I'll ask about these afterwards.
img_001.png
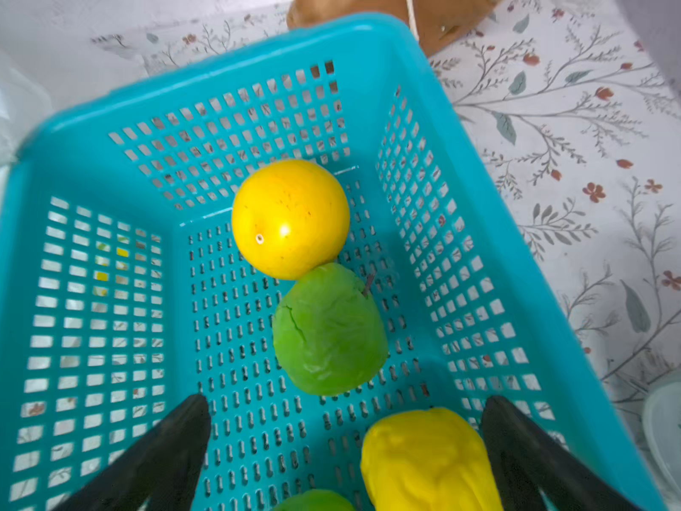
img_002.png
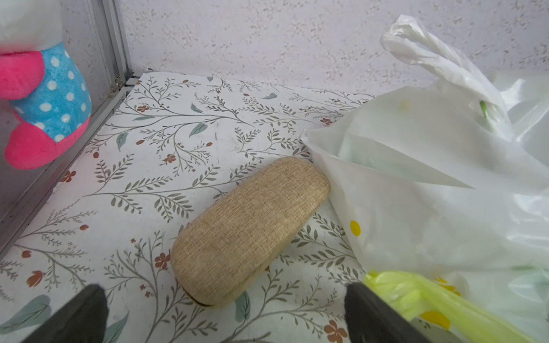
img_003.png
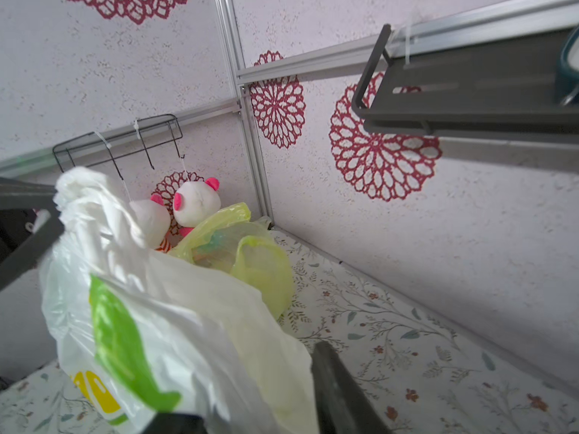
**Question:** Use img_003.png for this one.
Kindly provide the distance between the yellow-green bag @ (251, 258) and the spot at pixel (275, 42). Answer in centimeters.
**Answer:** 43.7 centimeters

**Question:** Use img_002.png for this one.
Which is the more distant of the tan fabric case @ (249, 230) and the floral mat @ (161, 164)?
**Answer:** the floral mat

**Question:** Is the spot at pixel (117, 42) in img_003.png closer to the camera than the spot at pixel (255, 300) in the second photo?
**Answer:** no

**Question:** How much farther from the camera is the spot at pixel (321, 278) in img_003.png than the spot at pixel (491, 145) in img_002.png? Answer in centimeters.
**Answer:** 43.8 centimeters

